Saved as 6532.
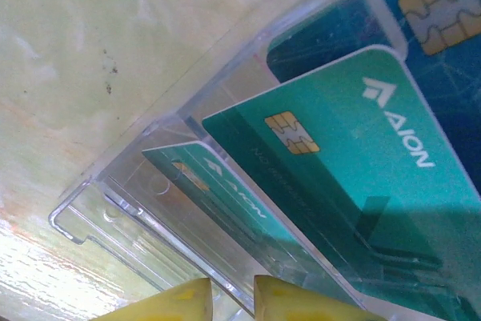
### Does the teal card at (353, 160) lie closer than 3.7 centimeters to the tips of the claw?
no

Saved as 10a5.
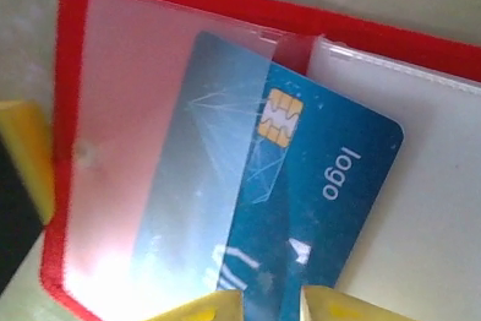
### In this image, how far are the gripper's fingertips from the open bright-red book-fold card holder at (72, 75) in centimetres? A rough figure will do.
Looks like 9 centimeters.

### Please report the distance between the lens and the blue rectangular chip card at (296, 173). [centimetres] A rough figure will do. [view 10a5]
The depth is 11 centimeters.

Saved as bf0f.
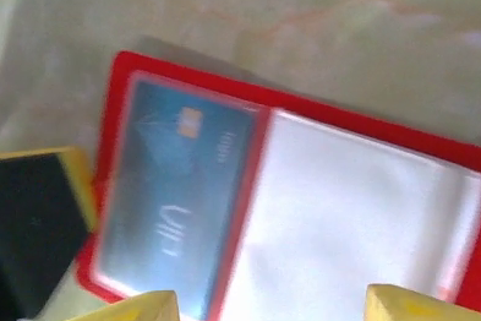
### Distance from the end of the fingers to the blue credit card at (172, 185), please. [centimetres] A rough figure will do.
Distance is 11 centimeters.

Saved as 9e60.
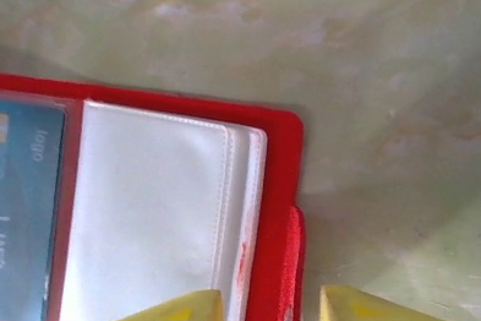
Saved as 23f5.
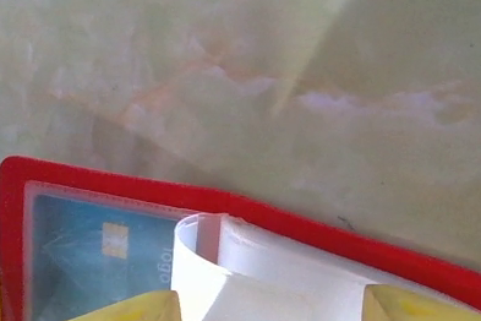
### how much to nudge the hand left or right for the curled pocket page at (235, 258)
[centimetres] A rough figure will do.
I'd say 1 centimeter left.

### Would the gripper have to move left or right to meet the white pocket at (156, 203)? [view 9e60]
From what I can see, left.

